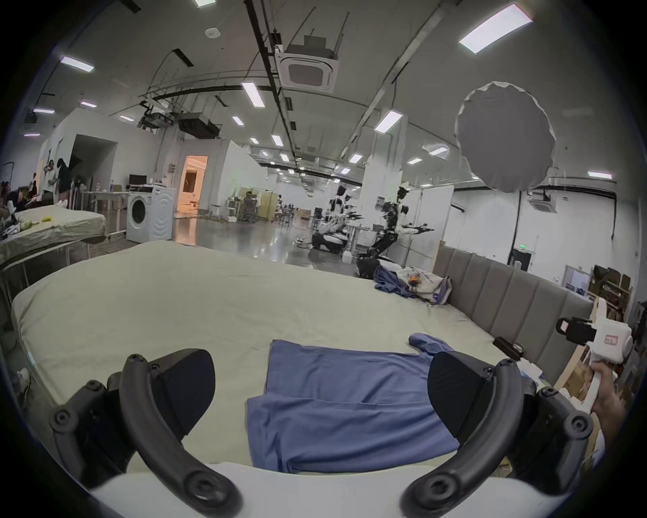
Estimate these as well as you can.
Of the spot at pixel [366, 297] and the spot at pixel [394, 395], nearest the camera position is the spot at pixel [394, 395].
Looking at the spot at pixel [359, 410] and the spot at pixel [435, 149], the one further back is the spot at pixel [435, 149].
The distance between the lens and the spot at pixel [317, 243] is 172.0 inches.
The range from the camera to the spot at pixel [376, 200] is 235.9 inches.
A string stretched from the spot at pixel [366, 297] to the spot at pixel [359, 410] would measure 25.1 inches.
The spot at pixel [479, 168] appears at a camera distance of 40.5 inches.
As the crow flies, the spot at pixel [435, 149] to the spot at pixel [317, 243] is 253.2 inches.
